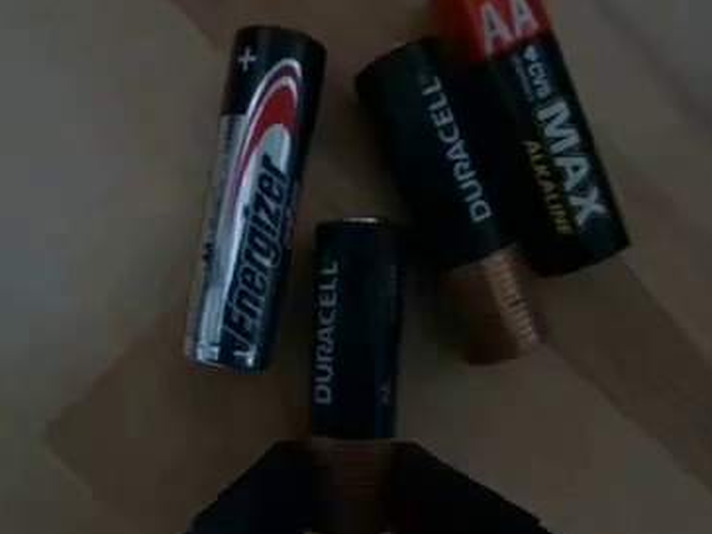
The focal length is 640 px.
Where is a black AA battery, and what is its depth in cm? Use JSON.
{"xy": [356, 242], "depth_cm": 9.6}
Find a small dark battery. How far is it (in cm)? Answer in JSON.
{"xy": [408, 97], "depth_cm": 9.3}
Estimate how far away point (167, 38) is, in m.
0.102
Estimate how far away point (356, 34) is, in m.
0.103
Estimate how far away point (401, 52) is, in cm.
9.2
